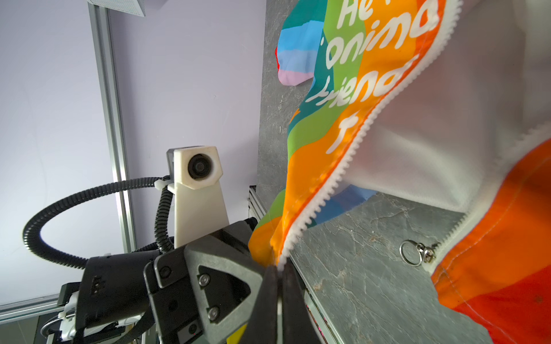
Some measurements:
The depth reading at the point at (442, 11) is 11.2cm.
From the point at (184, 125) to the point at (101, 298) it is 48.3cm.
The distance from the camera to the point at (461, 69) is 14.0cm.
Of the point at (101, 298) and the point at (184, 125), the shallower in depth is the point at (101, 298).
